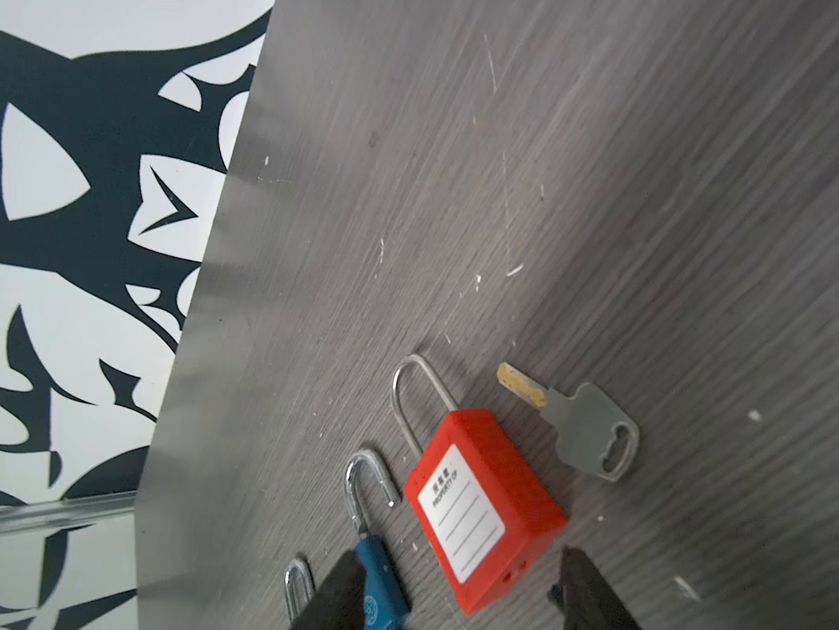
<question>Sliding the blue plastic padlock at pixel [387, 610] away from the narrow silver key at pixel [596, 430]? Push it left or right, as the camera sees it?</question>
<answer>left</answer>
<question>With the camera turning rightward, would whatever is at the centre of the current view leave the shot later or earlier than the narrow silver key at pixel [596, 430]?</question>
<answer>earlier</answer>
